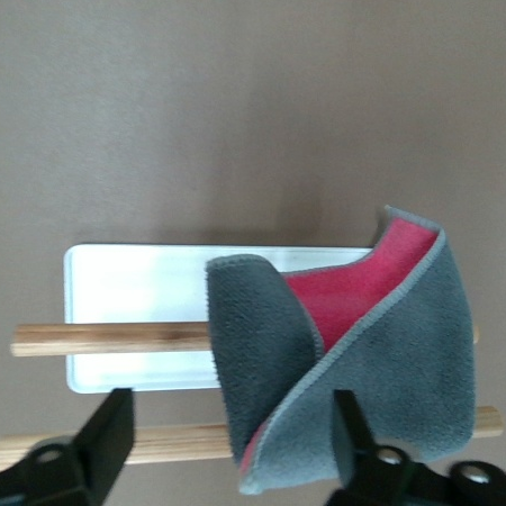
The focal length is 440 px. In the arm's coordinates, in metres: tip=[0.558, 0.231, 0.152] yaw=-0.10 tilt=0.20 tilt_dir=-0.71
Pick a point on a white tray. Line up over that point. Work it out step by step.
White tray: at (116, 283)
Going straight down, the gripper lands at: (227, 371)
Error right in the picture ~ -0.066 m
Error up in the picture ~ 0.005 m
Picture right, in the arm's axes = (cos(yaw), sin(yaw)) = (cos(-0.10), sin(-0.10)) = (0.995, -0.100)
Picture up, in the arm's axes = (-sin(yaw), cos(yaw)) = (0.100, 0.995)
Move = error right * picture right + error up * picture up = -0.066 * (0.995, -0.100) + 0.005 * (0.100, 0.995) = (-0.065, 0.012) m
Target = tip + move = (0.558, 0.231) + (-0.065, 0.012) = (0.493, 0.243) m
Distance to move = sqrt((-0.065)**2 + 0.012**2) = 0.066 m
Already lined up (within 0.02 m)? 0.066 >= 0.02, so no
